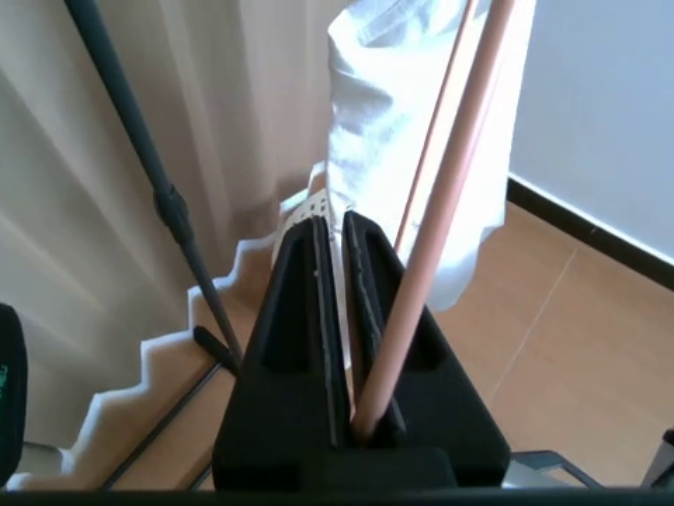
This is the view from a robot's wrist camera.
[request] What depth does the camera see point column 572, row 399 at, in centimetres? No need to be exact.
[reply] 121 cm
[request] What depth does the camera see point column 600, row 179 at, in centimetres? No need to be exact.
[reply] 131 cm
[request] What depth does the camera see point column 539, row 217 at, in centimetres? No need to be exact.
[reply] 150 cm
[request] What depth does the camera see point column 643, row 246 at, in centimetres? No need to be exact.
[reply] 138 cm
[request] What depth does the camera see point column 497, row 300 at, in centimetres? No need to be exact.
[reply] 134 cm
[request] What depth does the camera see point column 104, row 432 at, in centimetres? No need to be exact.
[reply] 111 cm
